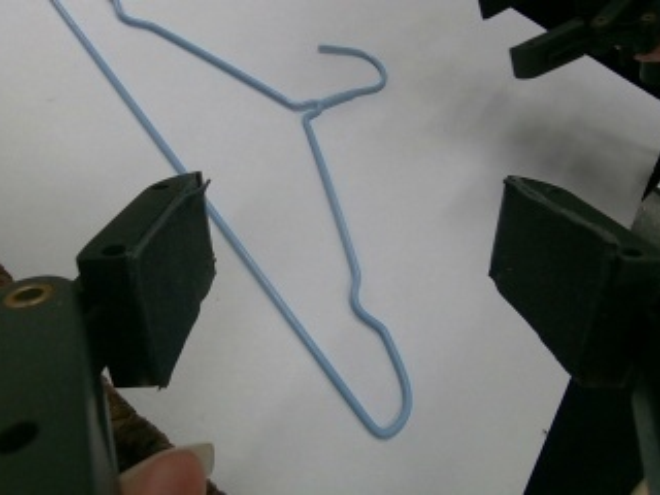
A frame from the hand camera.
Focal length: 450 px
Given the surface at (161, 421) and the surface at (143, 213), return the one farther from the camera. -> the surface at (161, 421)
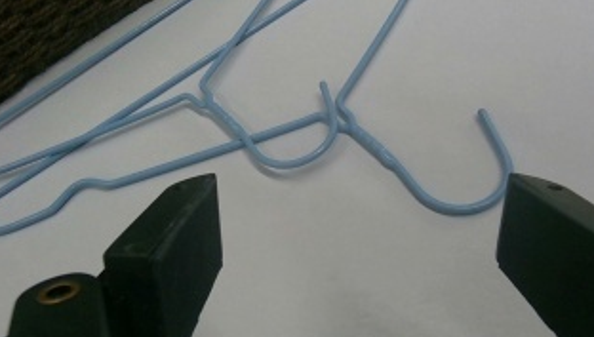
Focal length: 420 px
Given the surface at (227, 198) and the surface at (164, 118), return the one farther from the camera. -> the surface at (164, 118)
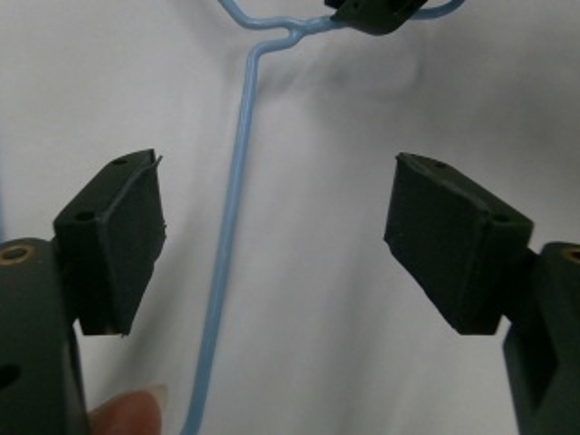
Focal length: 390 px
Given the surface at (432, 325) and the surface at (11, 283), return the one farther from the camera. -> the surface at (432, 325)
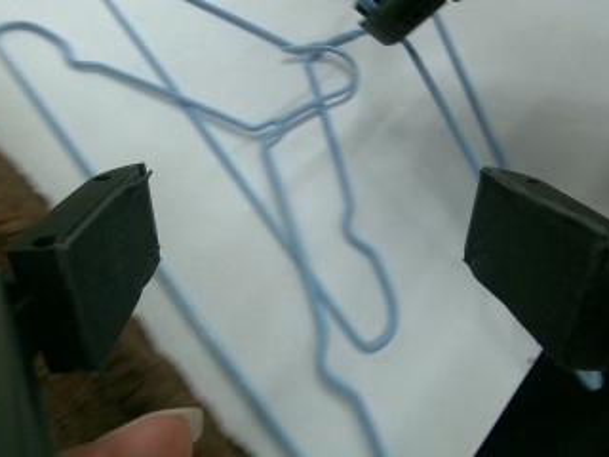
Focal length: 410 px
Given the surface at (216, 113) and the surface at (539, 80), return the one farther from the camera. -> the surface at (539, 80)
